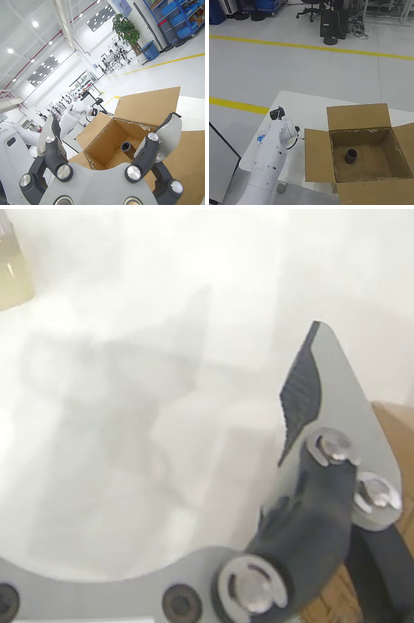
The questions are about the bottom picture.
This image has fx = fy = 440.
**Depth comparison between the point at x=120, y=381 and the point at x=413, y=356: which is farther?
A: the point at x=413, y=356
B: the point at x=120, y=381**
A

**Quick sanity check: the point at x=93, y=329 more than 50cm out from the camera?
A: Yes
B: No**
B

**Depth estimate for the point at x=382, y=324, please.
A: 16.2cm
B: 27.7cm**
B

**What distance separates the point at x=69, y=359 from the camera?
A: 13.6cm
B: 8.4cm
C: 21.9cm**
C

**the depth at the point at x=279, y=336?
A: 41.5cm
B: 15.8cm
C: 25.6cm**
C

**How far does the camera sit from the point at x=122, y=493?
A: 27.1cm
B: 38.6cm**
A

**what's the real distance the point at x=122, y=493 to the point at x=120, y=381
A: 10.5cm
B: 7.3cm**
B

